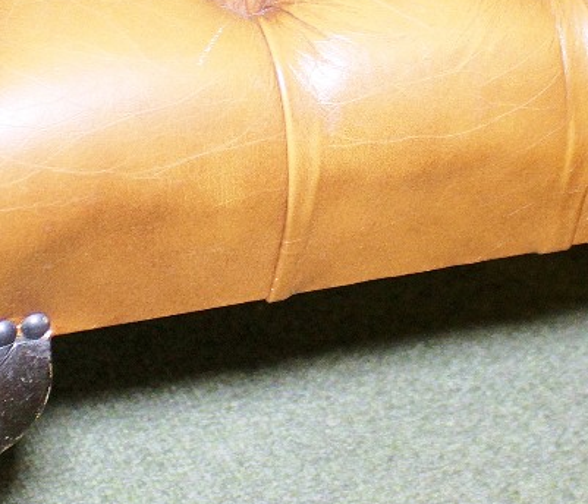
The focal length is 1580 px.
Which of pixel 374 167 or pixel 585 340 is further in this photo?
pixel 585 340

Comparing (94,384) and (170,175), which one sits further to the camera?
(94,384)

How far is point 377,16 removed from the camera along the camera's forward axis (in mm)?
764

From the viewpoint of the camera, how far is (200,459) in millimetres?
1127

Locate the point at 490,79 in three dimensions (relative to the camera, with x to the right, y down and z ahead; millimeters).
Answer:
(96, -85, 772)

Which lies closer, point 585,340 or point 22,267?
point 22,267

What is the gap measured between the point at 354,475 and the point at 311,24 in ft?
1.47

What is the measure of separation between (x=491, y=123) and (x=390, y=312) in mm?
490

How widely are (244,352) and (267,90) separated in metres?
0.49

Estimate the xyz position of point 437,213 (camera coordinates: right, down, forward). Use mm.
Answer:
(73, -20, 805)

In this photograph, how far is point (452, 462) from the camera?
1134 millimetres

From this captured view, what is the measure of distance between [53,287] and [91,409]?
0.41 metres

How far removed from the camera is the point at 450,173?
0.78m

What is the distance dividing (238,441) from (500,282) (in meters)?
0.28

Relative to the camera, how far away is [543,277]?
4.24 ft

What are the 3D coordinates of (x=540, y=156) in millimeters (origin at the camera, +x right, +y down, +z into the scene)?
(125, -49, 797)

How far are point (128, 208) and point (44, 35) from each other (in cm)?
9

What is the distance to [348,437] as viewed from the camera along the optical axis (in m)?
1.15

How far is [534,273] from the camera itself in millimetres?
1296

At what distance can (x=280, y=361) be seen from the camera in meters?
1.21

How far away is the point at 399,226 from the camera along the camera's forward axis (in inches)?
31.6
